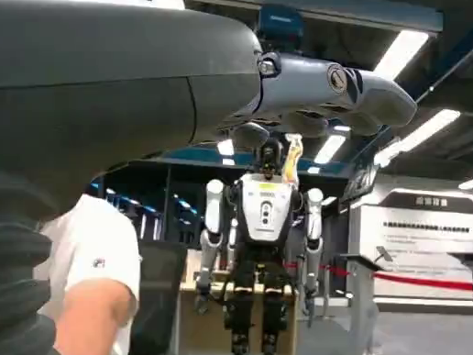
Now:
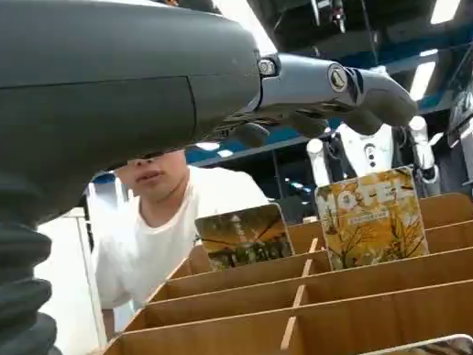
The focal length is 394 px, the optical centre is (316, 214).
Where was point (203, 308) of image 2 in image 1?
out of view
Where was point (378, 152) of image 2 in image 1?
[273, 211]
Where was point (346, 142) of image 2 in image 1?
[246, 193]
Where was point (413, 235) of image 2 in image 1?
out of view
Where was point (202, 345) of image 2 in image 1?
out of view
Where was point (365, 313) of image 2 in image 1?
out of view
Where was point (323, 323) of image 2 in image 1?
out of view
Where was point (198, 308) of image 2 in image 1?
out of view
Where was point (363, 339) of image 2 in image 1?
out of view
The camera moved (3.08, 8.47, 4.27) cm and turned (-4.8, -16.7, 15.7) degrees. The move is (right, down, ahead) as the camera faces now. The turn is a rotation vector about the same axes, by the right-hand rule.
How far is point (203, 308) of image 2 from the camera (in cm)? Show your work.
Match in image 1: out of view, so can't triangulate
Estimated depth ≈ 19.9 cm
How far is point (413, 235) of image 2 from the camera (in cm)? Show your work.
Match in image 1: out of view, so can't triangulate
Estimated depth ≈ 18.8 cm
